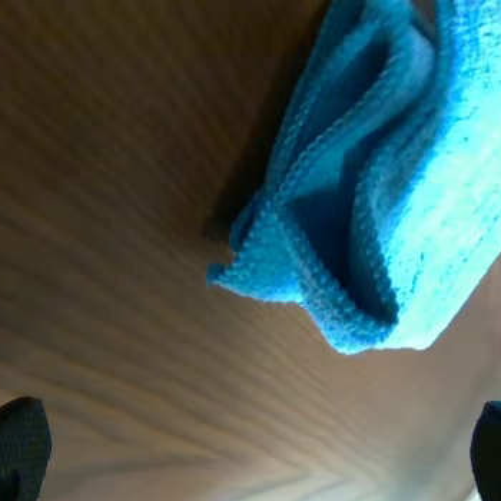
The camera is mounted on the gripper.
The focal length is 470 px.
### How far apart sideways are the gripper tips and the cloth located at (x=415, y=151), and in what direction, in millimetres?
right: 44 millimeters

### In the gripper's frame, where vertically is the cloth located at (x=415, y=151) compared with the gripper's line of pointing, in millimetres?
up: 43 millimeters

